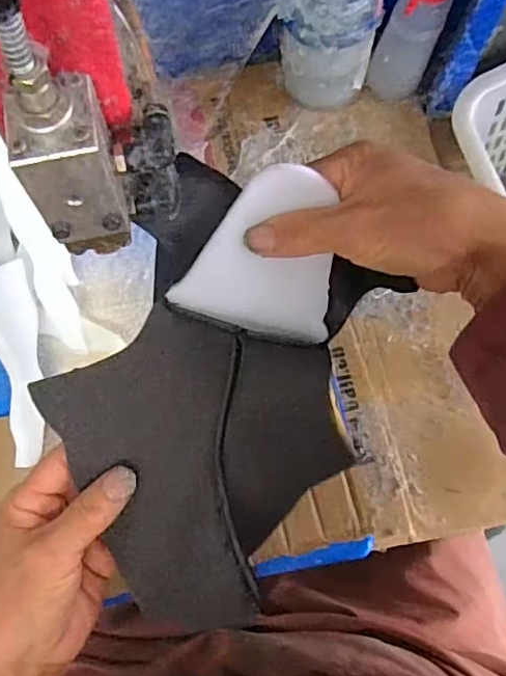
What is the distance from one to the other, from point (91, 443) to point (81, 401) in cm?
2.5

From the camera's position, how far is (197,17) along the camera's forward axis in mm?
573

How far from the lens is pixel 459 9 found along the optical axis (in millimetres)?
539

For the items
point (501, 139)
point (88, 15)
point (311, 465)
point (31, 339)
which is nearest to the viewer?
point (88, 15)

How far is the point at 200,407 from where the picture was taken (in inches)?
12.92

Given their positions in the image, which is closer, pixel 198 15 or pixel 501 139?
pixel 198 15

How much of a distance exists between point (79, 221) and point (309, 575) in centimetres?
42.9

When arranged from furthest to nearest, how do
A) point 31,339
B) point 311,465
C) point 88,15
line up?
1. point 31,339
2. point 311,465
3. point 88,15

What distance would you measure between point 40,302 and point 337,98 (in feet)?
1.123

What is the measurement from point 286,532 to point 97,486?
0.649 ft

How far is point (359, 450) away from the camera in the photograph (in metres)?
0.495

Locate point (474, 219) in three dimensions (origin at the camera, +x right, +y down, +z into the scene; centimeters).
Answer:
(9.9, -5.3, 28.3)

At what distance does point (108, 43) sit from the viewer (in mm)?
220

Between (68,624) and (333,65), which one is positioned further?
(333,65)

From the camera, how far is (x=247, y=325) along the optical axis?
0.349 meters

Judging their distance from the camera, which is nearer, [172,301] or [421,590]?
[172,301]

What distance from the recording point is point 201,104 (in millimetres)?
603

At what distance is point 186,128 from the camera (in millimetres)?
594

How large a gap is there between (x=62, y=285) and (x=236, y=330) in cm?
22.5

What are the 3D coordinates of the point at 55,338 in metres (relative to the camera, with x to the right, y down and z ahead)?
(-0.167, 0.000, 0.486)

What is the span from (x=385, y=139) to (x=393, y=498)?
1.122ft

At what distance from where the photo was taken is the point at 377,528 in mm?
477

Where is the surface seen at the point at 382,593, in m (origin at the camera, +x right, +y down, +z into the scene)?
(0.114, 0.228, 0.526)
